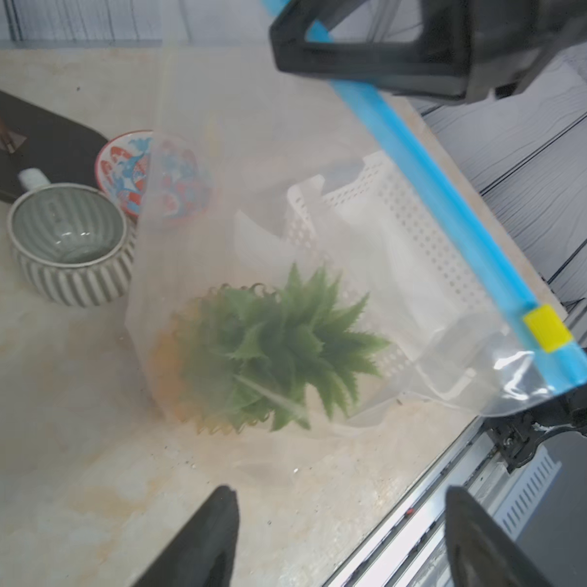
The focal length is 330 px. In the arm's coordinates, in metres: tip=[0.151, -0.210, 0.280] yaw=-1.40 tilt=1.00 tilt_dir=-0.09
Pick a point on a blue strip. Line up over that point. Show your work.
Blue strip: pixel (565, 365)
Spot straight below the gripper: (225, 496)
Gap right in the image ≈ 0.108 m
Gap up in the image ≈ 0.048 m
Image right, in the arm's axes = (cos(yaw), sin(yaw)) = (cos(-1.40), sin(-1.40)) = (0.170, -0.985)
Image up, in the arm's axes = (-sin(yaw), cos(yaw)) = (0.985, 0.170)
Move = gap right × image right + gap up × image up = 0.108 × (0.170, -0.985) + 0.048 × (0.985, 0.170) = (0.066, -0.098) m
Target = tip + move = (0.151, -0.210) + (0.066, -0.098) = (0.217, -0.308) m
Distance to move = √(0.066² + (-0.098)²) = 0.118 m
Lined up to begin with (within 0.02 m)? 0.118 ≥ 0.02, so no
